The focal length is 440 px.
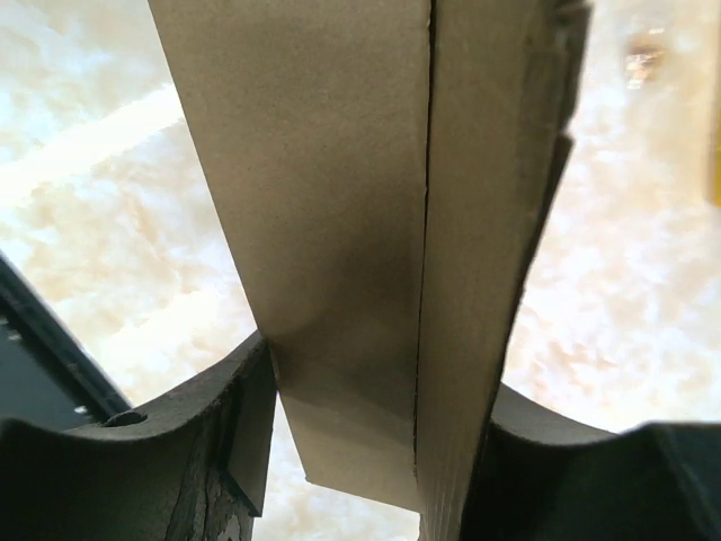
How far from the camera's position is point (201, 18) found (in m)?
0.07

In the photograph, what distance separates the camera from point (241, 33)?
72mm

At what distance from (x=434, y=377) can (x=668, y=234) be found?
0.32 meters

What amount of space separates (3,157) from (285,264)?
0.19 meters

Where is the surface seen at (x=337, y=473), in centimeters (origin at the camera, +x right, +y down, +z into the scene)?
(-0.9, 7.4, 16.4)

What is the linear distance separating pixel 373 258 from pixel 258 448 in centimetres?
5.5

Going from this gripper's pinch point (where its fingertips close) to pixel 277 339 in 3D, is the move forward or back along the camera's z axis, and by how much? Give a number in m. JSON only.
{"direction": "back", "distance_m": 0.030}

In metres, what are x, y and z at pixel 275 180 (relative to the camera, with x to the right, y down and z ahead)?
(-0.017, -0.018, 0.088)

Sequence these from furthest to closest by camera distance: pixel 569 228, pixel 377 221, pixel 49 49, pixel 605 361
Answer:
1. pixel 605 361
2. pixel 569 228
3. pixel 49 49
4. pixel 377 221

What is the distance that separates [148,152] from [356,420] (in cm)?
17.0

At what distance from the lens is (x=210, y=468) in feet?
0.24

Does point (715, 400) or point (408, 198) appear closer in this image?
point (408, 198)

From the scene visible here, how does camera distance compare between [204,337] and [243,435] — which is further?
[204,337]

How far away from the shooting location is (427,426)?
112mm

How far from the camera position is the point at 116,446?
0.140 ft

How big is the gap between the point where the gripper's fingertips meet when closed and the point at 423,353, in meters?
0.05

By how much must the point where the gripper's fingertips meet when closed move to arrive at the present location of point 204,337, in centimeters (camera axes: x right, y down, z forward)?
(-8.7, 1.7, 10.7)

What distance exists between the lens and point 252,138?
0.272 feet

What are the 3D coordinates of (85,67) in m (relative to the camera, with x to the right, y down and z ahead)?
(-0.126, -0.095, 0.199)

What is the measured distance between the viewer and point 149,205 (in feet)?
0.74

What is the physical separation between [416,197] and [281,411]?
0.24 metres

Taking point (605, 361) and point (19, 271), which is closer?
point (19, 271)

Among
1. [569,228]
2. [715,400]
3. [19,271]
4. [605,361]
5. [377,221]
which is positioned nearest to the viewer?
[377,221]

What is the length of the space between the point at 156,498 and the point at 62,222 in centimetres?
20.9

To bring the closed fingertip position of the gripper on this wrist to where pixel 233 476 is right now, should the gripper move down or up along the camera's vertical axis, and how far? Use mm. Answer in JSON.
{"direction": "down", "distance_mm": 19}

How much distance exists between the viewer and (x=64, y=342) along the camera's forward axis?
236 mm

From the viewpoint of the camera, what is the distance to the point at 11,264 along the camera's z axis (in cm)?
21.7
